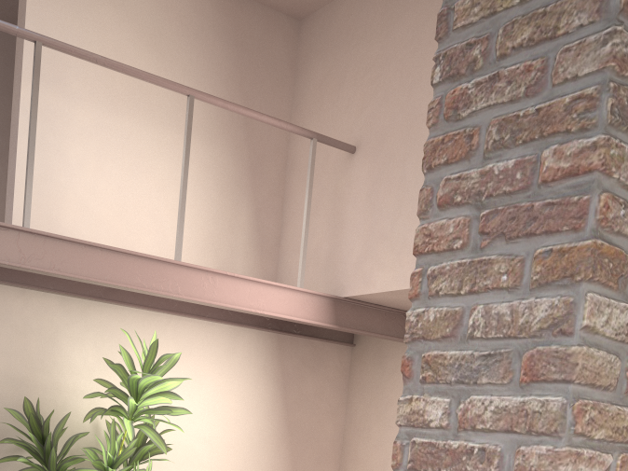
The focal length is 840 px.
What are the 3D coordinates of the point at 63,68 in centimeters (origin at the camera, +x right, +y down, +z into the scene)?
(-153, -97, 570)

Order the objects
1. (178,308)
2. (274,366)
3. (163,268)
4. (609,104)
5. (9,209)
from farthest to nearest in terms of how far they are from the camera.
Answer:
(274,366) > (178,308) > (9,209) > (163,268) > (609,104)

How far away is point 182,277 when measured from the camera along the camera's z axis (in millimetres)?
5054

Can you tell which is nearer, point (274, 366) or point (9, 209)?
point (9, 209)

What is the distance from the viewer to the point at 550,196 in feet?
4.67

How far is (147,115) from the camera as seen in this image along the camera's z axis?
5987 mm

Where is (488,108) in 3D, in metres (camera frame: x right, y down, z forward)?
(0.30, -0.20, 1.59)

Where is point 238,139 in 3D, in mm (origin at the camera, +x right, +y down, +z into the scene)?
(-525, -632, 6377)

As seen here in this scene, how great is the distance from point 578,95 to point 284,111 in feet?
17.4

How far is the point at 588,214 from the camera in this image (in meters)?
1.35

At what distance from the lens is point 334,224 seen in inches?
234

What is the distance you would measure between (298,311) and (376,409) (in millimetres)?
1191

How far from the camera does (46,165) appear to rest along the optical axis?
5525 millimetres

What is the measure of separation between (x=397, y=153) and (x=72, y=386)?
247 cm

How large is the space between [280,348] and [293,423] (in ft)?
1.86

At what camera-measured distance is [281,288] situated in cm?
545

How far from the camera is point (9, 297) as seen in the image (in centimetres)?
515

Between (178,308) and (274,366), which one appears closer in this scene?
(178,308)

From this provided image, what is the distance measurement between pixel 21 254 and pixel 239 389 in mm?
1995

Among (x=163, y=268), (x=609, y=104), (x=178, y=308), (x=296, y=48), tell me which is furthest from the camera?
(x=296, y=48)

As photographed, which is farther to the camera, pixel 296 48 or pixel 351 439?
pixel 296 48

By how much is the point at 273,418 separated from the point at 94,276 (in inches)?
77.0

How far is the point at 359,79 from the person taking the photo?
606cm
